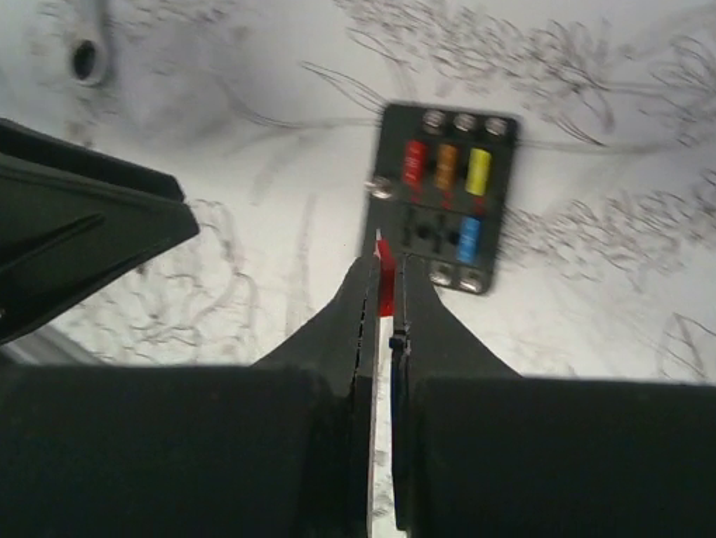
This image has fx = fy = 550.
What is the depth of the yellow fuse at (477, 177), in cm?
25.6
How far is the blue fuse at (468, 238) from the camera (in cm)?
25.7
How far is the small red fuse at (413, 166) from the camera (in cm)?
26.3
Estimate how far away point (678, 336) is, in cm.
23.7
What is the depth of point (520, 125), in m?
0.26
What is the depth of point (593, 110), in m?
0.25
